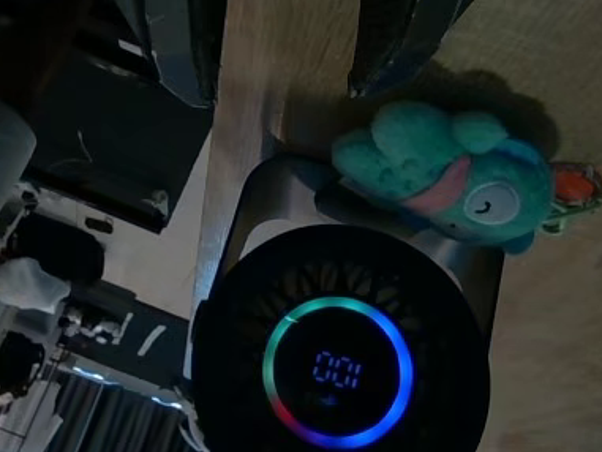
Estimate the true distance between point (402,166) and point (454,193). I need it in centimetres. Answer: approximately 2.5 cm
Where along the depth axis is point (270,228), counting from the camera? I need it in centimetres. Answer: approximately 31.6 cm
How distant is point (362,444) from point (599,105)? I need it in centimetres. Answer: approximately 17.6 cm
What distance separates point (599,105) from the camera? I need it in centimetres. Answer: approximately 26.4 cm
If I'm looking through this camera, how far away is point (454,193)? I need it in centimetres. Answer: approximately 27.9 cm
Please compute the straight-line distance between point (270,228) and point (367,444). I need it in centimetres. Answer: approximately 10.8 cm
